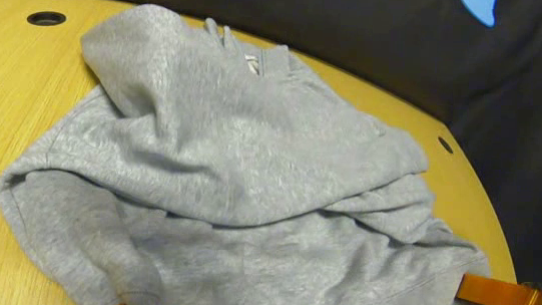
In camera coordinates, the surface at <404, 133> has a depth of 41.6 cm.
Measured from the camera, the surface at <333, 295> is 21.2 cm away.
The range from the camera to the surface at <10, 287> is 11.3 cm.
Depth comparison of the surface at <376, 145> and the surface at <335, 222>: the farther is the surface at <376, 145>.
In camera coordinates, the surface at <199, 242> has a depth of 18.7 cm.
